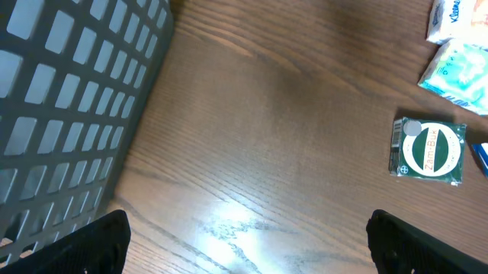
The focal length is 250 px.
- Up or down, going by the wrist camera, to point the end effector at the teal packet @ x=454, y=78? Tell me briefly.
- Up from the camera's view.
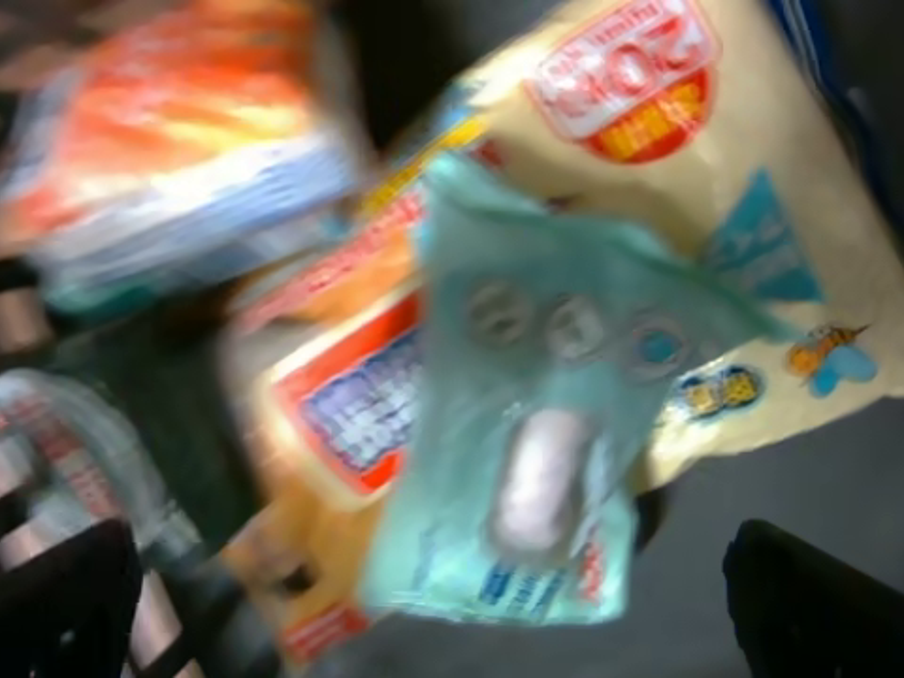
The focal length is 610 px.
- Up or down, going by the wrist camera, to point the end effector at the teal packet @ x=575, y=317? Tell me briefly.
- Up from the camera's view.
